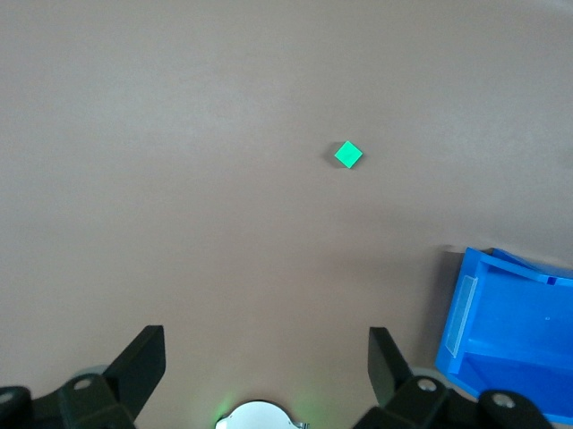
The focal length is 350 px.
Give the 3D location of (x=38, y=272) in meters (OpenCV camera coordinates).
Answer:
(-0.527, 0.113, 0.721)

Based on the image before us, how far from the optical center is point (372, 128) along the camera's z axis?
25.14 inches

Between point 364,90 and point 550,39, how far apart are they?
32.5 centimetres

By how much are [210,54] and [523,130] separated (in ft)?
1.919

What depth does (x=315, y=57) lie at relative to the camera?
62.2cm

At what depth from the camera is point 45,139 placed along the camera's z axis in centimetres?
67.3

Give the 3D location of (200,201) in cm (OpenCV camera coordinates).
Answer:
(-17.2, -3.3, 67.7)

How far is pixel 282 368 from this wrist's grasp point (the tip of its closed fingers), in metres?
0.619

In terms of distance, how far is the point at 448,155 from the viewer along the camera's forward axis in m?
0.639

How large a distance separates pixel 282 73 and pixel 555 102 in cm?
49.1

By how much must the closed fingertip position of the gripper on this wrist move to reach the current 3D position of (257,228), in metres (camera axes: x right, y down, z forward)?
(-0.052, -0.043, 0.516)

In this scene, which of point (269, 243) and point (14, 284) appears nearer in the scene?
point (269, 243)

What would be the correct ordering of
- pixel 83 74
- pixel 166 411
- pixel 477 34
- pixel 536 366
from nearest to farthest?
1. pixel 477 34
2. pixel 83 74
3. pixel 536 366
4. pixel 166 411

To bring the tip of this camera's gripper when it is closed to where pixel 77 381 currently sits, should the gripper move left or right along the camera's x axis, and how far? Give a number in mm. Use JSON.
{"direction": "left", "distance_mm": 54}

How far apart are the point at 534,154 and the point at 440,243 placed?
23.4cm

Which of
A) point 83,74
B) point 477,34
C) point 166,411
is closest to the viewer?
point 477,34

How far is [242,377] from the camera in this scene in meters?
0.737

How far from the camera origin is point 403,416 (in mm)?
88

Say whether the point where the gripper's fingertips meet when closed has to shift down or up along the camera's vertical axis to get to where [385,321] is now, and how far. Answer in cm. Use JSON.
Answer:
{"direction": "down", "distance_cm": 14.6}

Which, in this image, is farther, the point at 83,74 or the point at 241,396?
the point at 241,396

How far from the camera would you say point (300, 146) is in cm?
65.0

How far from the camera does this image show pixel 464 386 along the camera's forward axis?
2.015ft

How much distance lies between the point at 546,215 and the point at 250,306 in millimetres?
596

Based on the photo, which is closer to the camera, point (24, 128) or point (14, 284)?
point (24, 128)

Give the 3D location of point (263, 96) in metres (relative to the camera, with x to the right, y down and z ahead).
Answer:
(-0.047, -0.226, 0.638)

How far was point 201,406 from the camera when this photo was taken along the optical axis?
0.753 m
